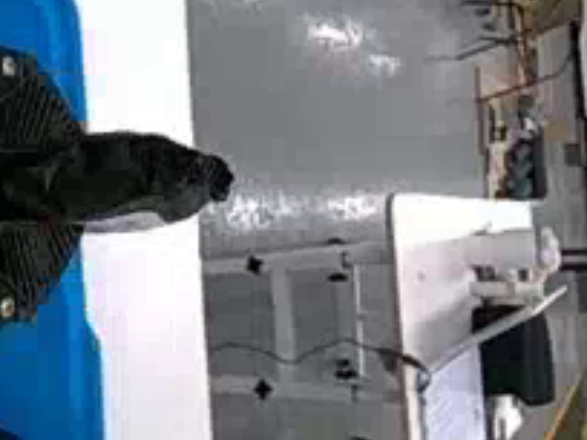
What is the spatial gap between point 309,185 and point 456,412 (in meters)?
1.205

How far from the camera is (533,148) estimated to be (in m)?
5.457

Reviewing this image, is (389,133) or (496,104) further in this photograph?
(496,104)

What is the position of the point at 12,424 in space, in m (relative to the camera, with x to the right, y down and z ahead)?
(-0.157, 0.114, 0.350)

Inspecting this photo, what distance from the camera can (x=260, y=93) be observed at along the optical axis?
207.7 cm

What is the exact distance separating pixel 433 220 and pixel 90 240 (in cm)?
94.7

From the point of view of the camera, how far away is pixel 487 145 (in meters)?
4.510

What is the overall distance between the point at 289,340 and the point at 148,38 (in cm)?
98.0

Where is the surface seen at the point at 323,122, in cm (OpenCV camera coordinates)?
(11.7, -38.8, 243.9)

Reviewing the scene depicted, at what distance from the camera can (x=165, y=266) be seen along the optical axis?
50.5 centimetres

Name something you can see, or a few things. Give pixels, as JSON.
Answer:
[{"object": "packet", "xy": [156, 173]}]

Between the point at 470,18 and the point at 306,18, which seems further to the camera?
the point at 470,18

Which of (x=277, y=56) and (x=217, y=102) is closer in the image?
(x=217, y=102)

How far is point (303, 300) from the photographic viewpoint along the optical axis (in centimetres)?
218.3

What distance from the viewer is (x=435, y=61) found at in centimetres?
370.2

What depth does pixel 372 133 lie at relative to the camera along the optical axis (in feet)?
9.351

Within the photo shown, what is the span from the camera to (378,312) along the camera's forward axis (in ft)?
8.847

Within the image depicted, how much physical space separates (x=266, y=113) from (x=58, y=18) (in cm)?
177.4
